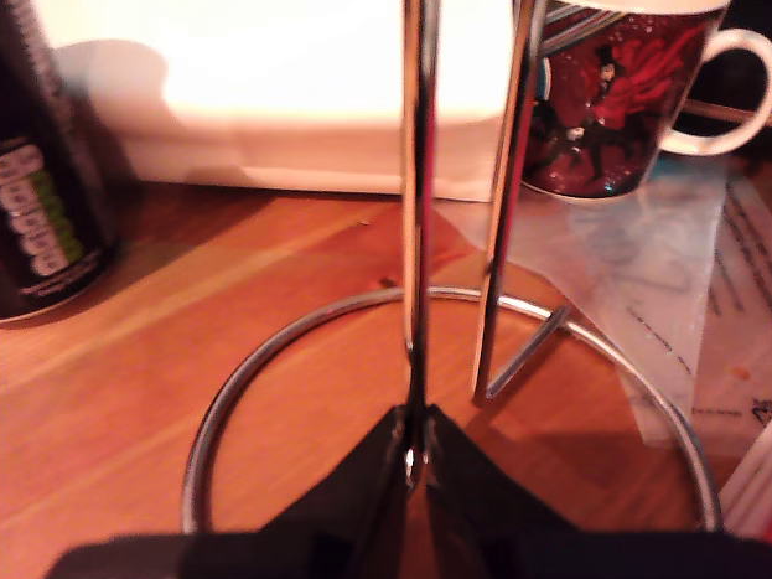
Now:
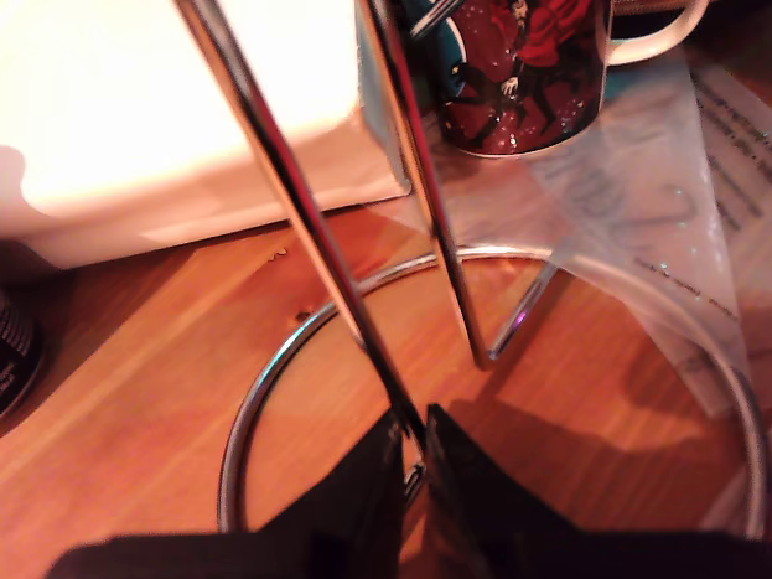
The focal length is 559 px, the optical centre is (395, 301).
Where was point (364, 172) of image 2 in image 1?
[466, 171]
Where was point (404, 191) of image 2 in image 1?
[488, 198]
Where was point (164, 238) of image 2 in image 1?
[257, 177]
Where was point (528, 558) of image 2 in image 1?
on the gripper
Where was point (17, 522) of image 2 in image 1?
[85, 399]
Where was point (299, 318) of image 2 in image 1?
[386, 282]
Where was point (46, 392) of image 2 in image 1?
[116, 287]
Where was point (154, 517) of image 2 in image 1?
[240, 422]
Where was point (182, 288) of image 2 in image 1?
[264, 229]
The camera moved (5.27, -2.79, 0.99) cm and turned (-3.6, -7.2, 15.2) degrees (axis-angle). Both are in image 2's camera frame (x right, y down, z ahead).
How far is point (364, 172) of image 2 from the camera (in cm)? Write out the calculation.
Match in image 1: (466, 171)
Lens distortion: small
With the camera's turn undone = (466, 171) rotated by (3.6, 7.2, -15.2) degrees = (497, 106)
Shift in x = 497 − 364 = 133 px
Pixels from centre = 497 − 395 = 102 px
Depth = (focal length × move right − pixels from centre × move ahead) ÷ shift = (559 × 5.27 − 102 × 0.99) ÷ 133 = (2945.93 − 100.98) ÷ 133 = 2844.95 ÷ 133 = 21.4 cm
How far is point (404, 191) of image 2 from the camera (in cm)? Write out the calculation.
Match in image 1: (488, 198)
Lens distortion: small
With the camera's turn undone = (488, 198) rotated by (3.6, 7.2, -15.2) degrees = (527, 127)
Shift in x = 527 − 404 = 123 px
Pixels from centre = 527 − 395 = 132 px
Depth = (focal length × move right − pixels from centre × move ahead) ÷ shift = (559 × 5.27 − 132 × 0.99) ÷ 123 = (2945.93 − 130.68) ÷ 123 = 2815.25 ÷ 123 = 22.9 cm
